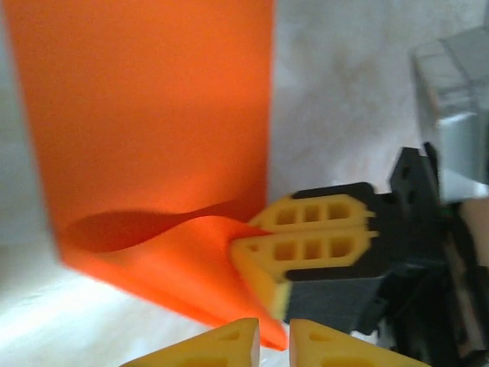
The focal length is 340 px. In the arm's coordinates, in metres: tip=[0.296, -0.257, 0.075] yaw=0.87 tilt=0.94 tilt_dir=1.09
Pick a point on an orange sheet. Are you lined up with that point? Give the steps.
Orange sheet: pixel (147, 93)
Where the gripper would land, going straight down: (161, 281)
Gap right in the picture ≈ 0.008 m, ignoring height (the point only appears left of the landing spot because of the viewpoint)
Gap up in the picture ≈ 0.065 m
Picture right, in the arm's axes = (cos(yaw), sin(yaw)) = (cos(0.87), sin(0.87)) = (0.645, 0.764)
Picture up, in the arm's axes = (-sin(yaw), cos(yaw)) = (-0.764, 0.645)
Move = gap right × picture right + gap up × picture up = 0.008 × (0.645, 0.764) + 0.065 × (-0.764, 0.645) = (-0.045, 0.048) m
New position = tip + move = (0.296, -0.257) + (-0.045, 0.048) = (0.251, -0.209) m
Length of the move = √((-0.045)² + 0.048²) = 0.066 m
Lined up (within 0.02 m)? 0.066 ≥ 0.02, so no
